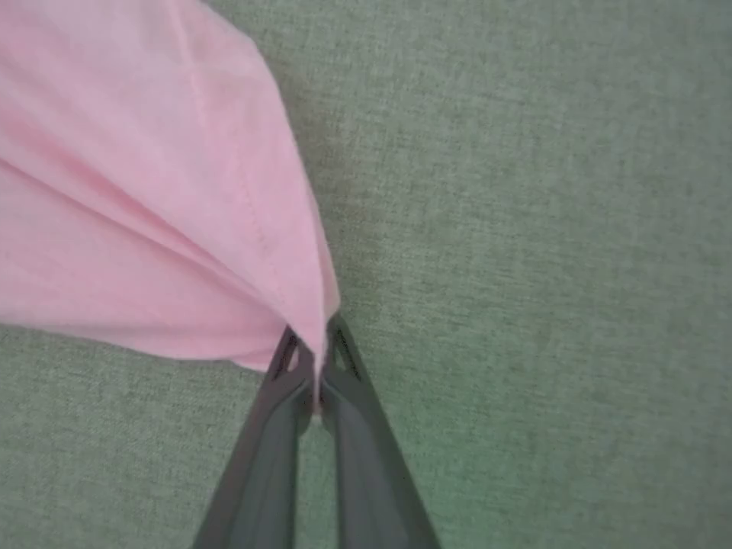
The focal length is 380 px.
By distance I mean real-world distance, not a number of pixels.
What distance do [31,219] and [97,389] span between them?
0.162 feet

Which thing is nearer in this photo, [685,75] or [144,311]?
[144,311]

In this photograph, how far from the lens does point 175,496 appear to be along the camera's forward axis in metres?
0.096

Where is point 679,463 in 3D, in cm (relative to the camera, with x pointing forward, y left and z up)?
(11.4, -8.7, -5.3)

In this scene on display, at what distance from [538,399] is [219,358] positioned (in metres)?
0.087

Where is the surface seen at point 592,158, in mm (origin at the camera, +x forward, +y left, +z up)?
(115, -64, 33)

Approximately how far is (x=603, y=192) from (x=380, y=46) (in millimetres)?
76

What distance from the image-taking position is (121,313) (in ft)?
0.299

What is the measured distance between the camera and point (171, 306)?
0.093 metres

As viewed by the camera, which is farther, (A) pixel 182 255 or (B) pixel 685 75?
(B) pixel 685 75

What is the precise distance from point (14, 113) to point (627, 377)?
18.1 centimetres

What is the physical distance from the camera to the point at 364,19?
0.109m

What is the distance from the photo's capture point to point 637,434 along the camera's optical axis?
0.112m

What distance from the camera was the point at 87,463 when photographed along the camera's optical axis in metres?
0.094

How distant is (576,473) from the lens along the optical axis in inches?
4.31

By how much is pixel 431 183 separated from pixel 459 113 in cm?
2.2

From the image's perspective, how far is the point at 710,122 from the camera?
0.122 metres

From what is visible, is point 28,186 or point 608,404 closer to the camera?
point 28,186

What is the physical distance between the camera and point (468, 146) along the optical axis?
0.110m

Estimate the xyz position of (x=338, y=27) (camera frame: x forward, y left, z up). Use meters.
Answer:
(0.108, 0.008, 0.072)

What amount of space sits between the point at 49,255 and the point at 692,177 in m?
0.183
